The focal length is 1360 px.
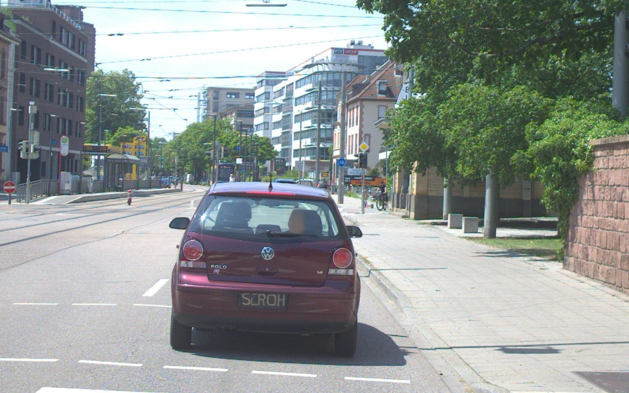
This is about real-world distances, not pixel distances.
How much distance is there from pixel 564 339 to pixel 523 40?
15.1 meters

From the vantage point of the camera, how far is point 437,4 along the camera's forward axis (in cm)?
2465

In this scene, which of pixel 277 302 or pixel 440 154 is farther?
pixel 440 154

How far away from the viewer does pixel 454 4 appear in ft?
83.2

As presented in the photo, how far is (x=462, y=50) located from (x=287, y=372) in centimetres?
1764

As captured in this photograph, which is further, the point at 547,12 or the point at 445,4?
the point at 547,12

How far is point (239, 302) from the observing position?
10820mm

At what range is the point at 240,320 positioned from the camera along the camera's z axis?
36.0 feet

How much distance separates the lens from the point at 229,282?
10977mm

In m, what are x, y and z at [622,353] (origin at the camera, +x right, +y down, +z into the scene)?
(2.76, 1.39, 12.27)

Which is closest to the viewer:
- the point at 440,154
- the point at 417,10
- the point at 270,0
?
the point at 417,10

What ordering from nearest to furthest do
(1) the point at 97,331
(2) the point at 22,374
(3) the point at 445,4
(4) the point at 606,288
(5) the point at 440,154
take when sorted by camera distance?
(2) the point at 22,374
(1) the point at 97,331
(4) the point at 606,288
(3) the point at 445,4
(5) the point at 440,154

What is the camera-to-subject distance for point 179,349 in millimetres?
11389

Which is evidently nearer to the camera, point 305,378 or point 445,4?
point 305,378

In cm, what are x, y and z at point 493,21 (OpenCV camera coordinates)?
(333, -322, 2530)

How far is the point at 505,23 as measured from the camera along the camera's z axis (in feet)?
92.1

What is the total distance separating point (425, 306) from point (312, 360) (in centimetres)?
529

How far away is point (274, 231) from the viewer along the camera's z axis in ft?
37.4

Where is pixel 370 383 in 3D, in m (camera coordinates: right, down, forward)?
(0.43, 1.42, 10.45)

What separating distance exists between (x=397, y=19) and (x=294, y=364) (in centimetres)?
1747

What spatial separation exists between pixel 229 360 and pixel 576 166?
35.0ft

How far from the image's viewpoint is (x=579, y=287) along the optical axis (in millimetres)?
18872

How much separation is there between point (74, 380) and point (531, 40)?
19.5 meters
